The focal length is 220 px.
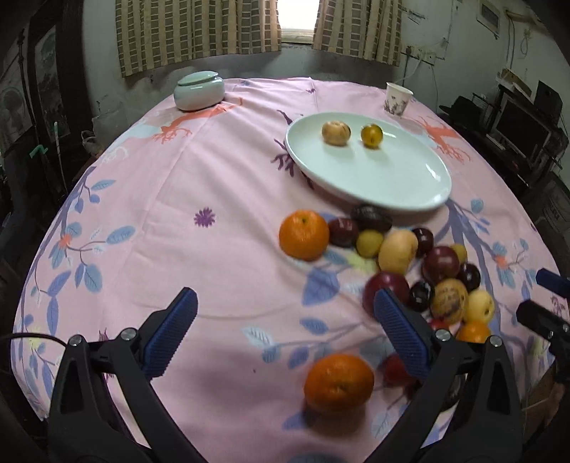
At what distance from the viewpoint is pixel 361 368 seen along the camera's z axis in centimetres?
10.9

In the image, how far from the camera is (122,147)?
33.6cm

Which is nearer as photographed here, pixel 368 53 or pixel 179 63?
pixel 368 53

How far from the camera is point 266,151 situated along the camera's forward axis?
1.041 ft

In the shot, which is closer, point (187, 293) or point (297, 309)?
point (187, 293)

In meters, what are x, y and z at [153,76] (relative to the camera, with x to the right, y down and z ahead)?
(-0.774, -0.885, 0.888)

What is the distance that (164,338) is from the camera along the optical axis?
0.231 ft

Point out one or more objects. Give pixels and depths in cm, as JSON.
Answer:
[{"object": "lidded pale ceramic jar", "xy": [200, 90], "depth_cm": 42.9}, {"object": "tan fruit", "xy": [336, 132], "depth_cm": 30.9}, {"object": "white oval plate", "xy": [374, 175], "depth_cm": 28.5}, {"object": "paper cup", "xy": [397, 97], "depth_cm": 42.2}]

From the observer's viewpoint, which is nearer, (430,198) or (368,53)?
(430,198)

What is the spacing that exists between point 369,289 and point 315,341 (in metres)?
0.058

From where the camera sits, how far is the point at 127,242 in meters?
0.203

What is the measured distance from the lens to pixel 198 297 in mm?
172

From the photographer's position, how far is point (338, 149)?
1.056 feet

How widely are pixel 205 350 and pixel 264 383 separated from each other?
0.052 meters

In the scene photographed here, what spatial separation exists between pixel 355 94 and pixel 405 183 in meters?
0.437

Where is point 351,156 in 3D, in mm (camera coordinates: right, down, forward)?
(100, -105, 311)

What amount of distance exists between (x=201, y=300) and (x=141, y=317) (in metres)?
0.062

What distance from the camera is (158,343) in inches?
2.57
